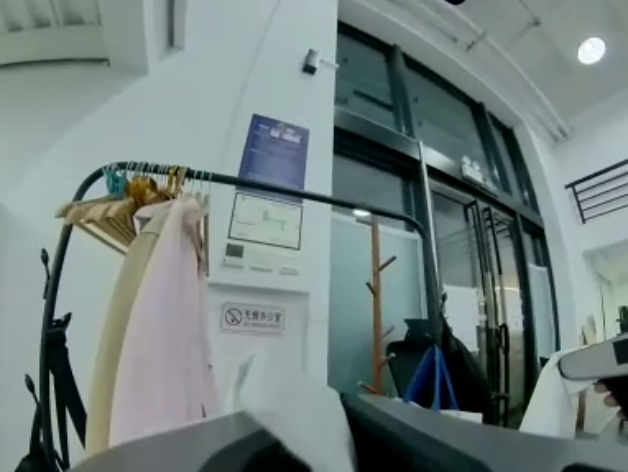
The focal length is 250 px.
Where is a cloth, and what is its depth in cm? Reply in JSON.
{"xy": [165, 375], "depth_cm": 26.5}
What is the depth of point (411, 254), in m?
1.864
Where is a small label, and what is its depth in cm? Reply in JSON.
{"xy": [242, 318], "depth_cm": 92.9}
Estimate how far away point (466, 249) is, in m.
2.176
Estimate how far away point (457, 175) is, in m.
2.210
